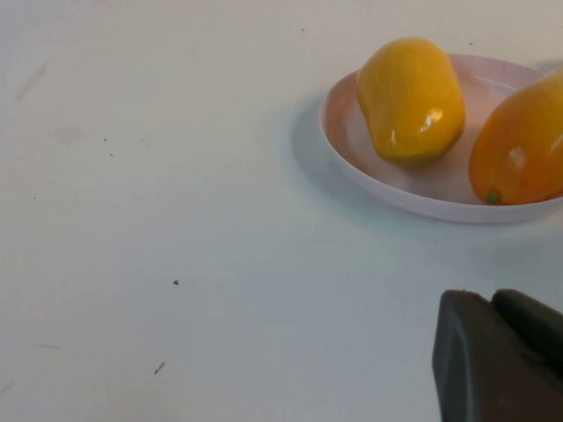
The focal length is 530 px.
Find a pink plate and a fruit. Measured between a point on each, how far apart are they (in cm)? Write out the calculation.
Pink plate: pixel (436, 191), depth ≈ 32.2 cm
Fruit: pixel (409, 91), depth ≈ 30.3 cm
Difference in the image plane ≈ 5.9 cm
Depth difference = 32.2 - 30.3 = 1.9 cm
Distance = √(difference in the image plane² + depth difference²) = √(5.9² + 1.9²) = 6.2 cm
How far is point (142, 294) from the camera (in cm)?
27.9
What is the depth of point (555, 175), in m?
0.27
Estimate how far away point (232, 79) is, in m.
0.44
